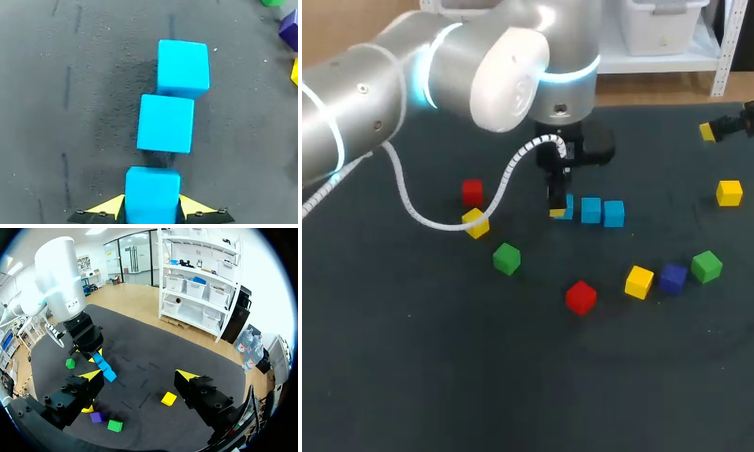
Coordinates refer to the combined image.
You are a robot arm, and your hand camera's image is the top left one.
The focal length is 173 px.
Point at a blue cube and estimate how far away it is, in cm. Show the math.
Position in the image: (151, 195)
Endpoints: (124, 195), (179, 198)
Apparent size = √((179 − 124)² + (198 − 195)²) = 55 px
Actual size ≈ 3.1 cm
Depth = focal length × actual size / apparent size = 173 × 3.1 / 55 = 9.8 cm
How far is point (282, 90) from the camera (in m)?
0.120
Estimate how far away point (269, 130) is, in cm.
12.1
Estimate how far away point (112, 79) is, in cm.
12.1
